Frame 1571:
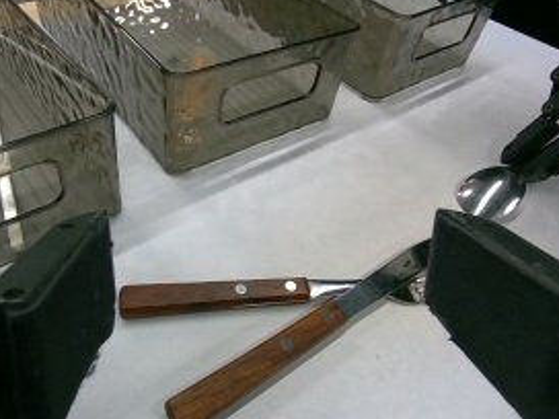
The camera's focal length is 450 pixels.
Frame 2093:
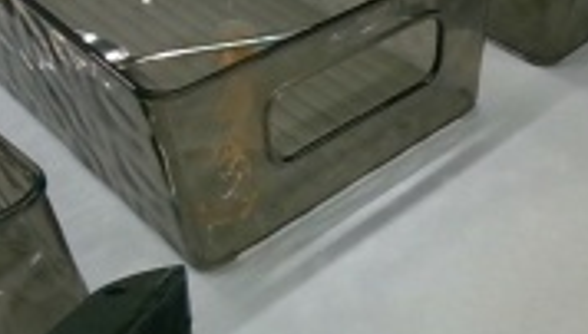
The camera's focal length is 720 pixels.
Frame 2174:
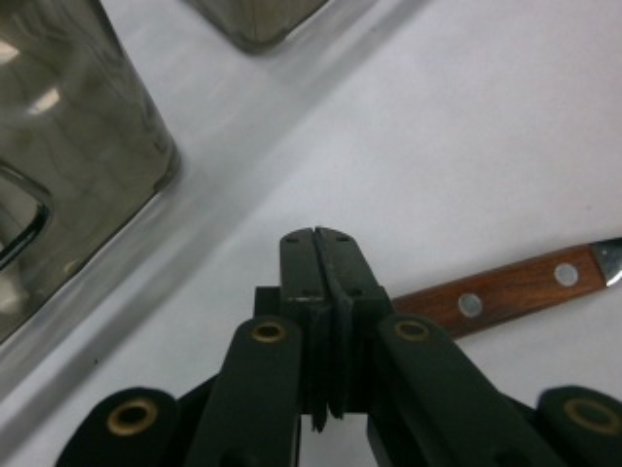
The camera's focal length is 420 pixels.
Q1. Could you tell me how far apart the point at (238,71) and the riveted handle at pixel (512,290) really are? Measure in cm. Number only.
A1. 10.6

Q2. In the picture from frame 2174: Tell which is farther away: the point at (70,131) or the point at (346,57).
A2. point at (346,57)

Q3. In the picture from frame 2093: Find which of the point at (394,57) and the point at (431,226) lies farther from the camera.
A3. point at (394,57)

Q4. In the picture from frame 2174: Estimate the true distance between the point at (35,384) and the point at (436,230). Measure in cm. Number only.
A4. 12.1

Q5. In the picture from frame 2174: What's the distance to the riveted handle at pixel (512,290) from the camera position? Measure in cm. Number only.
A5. 11.2

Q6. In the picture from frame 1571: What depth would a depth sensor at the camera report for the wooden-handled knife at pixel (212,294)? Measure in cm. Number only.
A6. 22.5

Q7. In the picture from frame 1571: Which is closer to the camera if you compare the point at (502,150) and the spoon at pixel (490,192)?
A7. spoon at pixel (490,192)

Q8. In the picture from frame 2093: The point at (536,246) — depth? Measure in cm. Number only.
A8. 25.6

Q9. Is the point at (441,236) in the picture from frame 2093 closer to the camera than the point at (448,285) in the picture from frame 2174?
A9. No.

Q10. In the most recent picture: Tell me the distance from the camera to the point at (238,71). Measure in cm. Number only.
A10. 13.9

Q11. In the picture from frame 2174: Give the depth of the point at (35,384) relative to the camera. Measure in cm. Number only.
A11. 11.0

